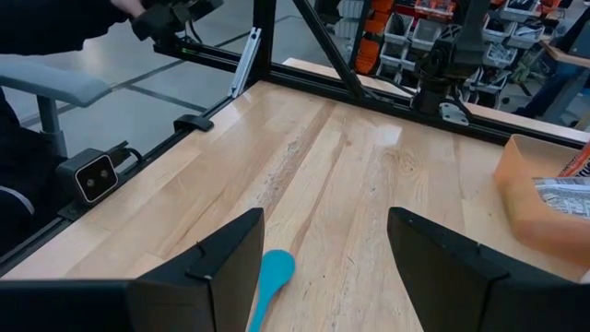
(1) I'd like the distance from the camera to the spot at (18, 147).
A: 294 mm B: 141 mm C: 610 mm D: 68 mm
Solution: C
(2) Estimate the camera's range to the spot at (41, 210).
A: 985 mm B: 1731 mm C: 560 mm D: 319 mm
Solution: C
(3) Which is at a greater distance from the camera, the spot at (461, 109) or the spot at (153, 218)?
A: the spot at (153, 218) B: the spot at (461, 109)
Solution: B
